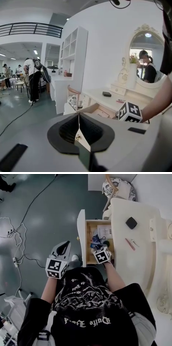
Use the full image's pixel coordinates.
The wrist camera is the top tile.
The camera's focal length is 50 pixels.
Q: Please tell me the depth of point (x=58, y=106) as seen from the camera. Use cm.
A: Approx. 100 centimeters.
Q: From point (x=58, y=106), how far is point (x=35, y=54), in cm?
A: Approx. 417 centimeters.
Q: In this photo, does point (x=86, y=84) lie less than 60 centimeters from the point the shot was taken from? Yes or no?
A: No.
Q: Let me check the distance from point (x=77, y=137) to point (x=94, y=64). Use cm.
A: Approx. 100 centimeters.
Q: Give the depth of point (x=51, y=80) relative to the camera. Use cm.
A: Approx. 106 centimeters.
